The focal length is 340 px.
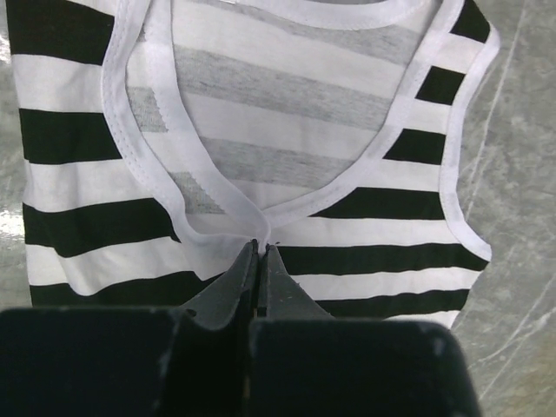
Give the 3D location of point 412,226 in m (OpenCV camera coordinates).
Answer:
(0.092, 0.011, 0.230)

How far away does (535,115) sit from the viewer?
0.802ft

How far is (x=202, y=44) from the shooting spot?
0.158 metres

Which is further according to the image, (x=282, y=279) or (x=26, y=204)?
(x=26, y=204)

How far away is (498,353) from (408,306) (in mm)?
145

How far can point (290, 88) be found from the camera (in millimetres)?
178

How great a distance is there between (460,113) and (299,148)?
0.115 metres

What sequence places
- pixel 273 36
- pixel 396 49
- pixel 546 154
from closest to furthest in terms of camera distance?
pixel 273 36 → pixel 396 49 → pixel 546 154

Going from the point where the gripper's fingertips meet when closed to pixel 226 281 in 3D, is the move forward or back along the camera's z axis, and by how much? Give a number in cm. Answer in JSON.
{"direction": "back", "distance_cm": 5.0}

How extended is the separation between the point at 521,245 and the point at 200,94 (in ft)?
0.927

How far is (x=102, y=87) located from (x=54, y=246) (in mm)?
74

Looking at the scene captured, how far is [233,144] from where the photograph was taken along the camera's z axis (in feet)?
0.577

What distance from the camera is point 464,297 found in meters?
0.271

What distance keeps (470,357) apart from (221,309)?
1.022ft

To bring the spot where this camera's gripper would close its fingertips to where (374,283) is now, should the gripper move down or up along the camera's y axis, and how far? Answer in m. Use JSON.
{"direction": "down", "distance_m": 0.032}

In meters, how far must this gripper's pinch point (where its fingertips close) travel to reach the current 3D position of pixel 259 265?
0.032

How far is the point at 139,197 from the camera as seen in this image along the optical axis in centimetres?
16.3

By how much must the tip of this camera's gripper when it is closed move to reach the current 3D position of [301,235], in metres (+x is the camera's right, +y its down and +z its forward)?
(0.020, -0.003, 0.053)

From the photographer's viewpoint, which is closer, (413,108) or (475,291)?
(413,108)

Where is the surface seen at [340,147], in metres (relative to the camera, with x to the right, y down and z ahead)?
(0.037, -0.037, 0.197)

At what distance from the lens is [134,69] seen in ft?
0.496

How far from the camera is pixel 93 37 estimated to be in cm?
13.9

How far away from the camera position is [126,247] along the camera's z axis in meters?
0.166

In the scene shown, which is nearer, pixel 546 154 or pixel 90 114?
pixel 90 114

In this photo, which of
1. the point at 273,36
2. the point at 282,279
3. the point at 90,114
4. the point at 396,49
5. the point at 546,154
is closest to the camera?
the point at 282,279

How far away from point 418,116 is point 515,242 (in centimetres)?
15.6

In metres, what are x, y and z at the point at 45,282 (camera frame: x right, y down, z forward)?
(-0.108, 0.034, 0.157)
